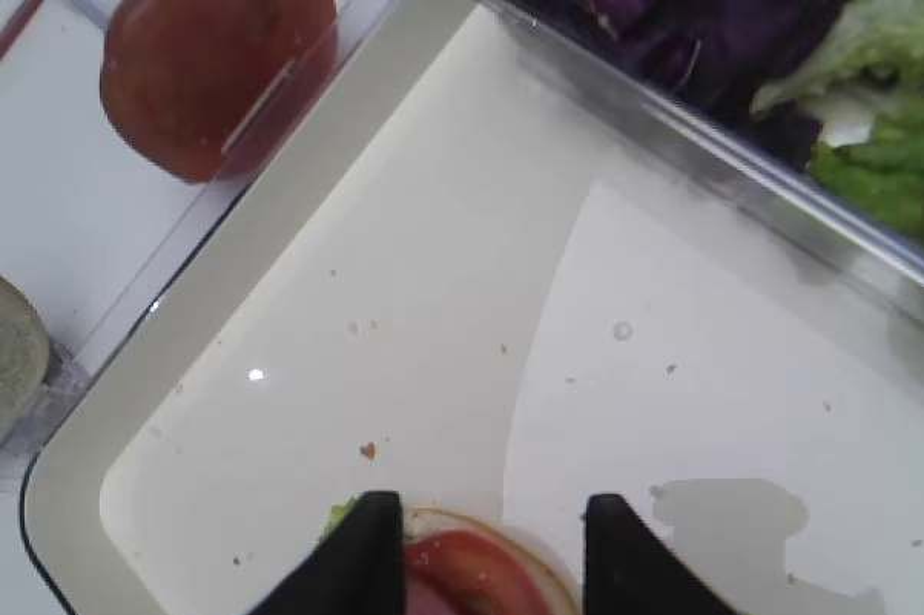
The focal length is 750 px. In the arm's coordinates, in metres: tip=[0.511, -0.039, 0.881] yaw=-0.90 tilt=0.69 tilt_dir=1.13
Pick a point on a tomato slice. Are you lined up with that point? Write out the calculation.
Tomato slice: at (496, 597)
Going straight down, the gripper lands at: (614, 537)
Offset right in the image ~ -0.028 m
Offset up in the image ~ -0.016 m
Image right, in the arm's axes = (cos(yaw), sin(yaw)) = (cos(-0.90), sin(-0.90)) = (0.622, -0.783)
Image up, in the arm's axes = (-sin(yaw), cos(yaw)) = (0.783, 0.622)
Move = offset right * image right + offset up * image up = -0.028 * (0.622, -0.783) + (-0.016) * (0.783, 0.622) = (-0.030, 0.012) m
New position = tip + move = (0.511, -0.039) + (-0.030, 0.012) = (0.481, -0.027) m
Distance to move = sqrt((-0.030)**2 + 0.012**2) = 0.032 m
Lined up (within 0.02 m)? 0.032 >= 0.02, so no
